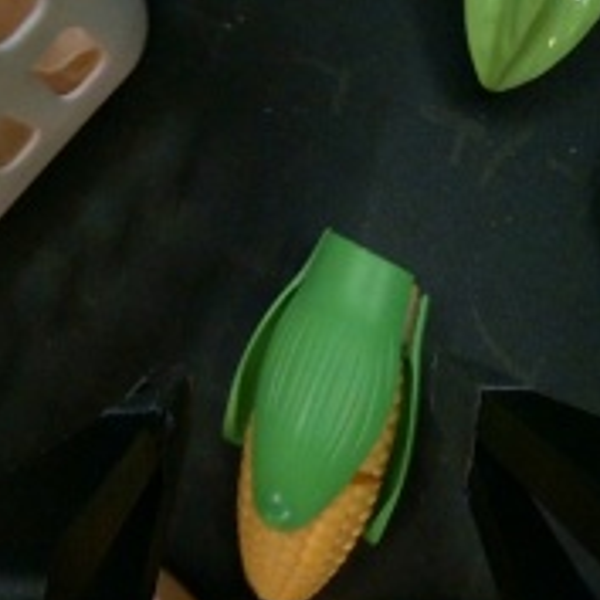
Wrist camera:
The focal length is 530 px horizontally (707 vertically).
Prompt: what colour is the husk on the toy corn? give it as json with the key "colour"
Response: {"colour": "green"}

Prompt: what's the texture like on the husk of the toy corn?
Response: long raised ridges

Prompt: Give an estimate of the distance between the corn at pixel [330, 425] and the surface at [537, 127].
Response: 10.0 cm.

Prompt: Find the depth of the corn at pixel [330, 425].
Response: 13.4 cm.

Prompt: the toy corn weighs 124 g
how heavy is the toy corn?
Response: 124 g

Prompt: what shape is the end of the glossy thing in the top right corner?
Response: it tapers to a rounded point.

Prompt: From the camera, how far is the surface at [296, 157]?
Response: 18.0 cm.

